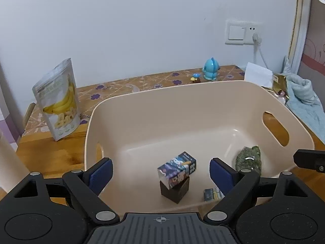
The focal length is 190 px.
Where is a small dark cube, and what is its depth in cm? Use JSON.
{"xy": [175, 190], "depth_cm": 24.6}
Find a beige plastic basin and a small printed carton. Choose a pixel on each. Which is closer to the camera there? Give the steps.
Beige plastic basin: at (213, 93), depth ≈ 33.7 cm
Small printed carton: at (177, 168), depth ≈ 24.1 cm
Compare the depths: 24.1 < 33.7
Closer: small printed carton
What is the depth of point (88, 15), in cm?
45.8
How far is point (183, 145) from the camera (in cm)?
36.0
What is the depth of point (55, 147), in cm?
36.8
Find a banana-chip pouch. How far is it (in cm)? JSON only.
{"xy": [58, 101], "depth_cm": 35.7}
